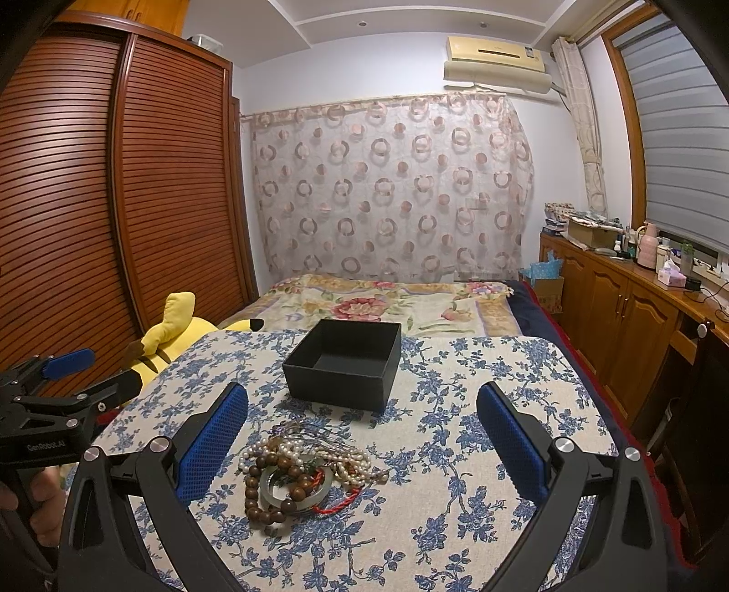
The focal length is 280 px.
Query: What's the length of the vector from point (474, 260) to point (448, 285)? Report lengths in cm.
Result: 77 cm
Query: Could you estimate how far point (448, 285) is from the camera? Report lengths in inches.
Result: 60 in
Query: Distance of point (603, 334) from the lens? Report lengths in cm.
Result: 111 cm
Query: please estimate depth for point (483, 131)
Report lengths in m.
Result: 1.71 m
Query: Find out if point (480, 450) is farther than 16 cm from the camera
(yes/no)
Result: Yes
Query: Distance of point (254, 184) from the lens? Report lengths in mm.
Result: 2183 mm
